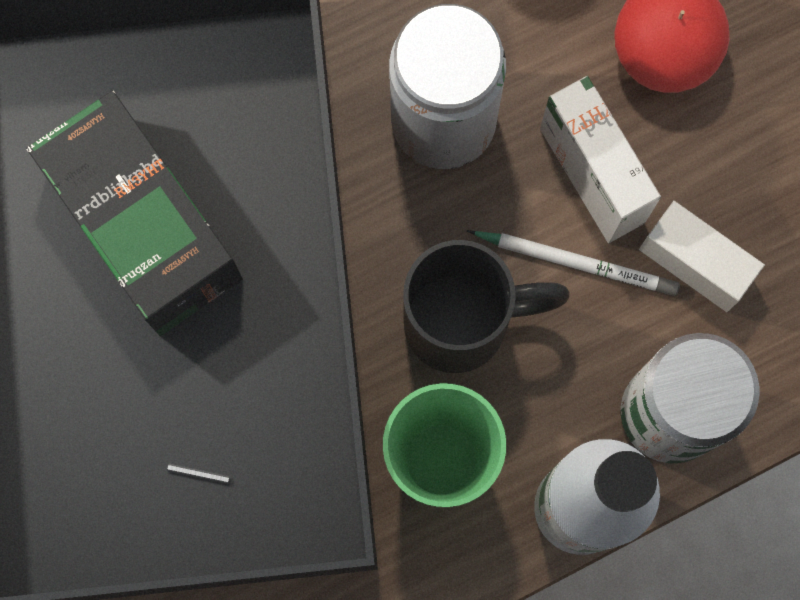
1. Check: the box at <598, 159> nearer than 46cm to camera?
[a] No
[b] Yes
[a]
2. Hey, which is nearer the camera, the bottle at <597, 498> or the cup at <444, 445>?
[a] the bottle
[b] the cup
[a]
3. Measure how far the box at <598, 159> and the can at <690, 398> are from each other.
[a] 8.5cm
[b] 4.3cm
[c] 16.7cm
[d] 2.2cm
[c]
